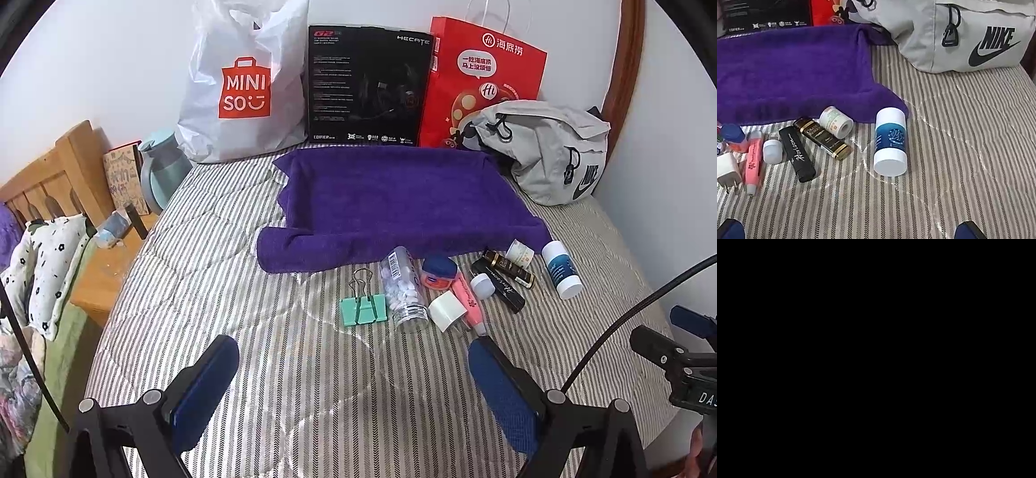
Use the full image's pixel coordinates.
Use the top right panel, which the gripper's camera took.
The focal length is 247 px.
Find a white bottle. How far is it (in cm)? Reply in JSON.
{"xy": [890, 142], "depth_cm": 25.8}
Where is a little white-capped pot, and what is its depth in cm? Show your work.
Pixel: (772, 151)
Endpoints: (773, 138), (773, 164)
Apparent span = 164 - 138 = 26 px
True span ~ 3.0 cm
Depth = focal length * true span / apparent span = 247 * 3.0 / 26 = 28.5 cm
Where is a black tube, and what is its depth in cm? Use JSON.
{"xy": [797, 155], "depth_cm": 27.7}
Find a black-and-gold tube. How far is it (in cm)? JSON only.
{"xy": [823, 138], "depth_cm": 29.1}
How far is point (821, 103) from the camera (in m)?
0.300
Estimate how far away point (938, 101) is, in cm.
34.7
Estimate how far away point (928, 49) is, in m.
0.343
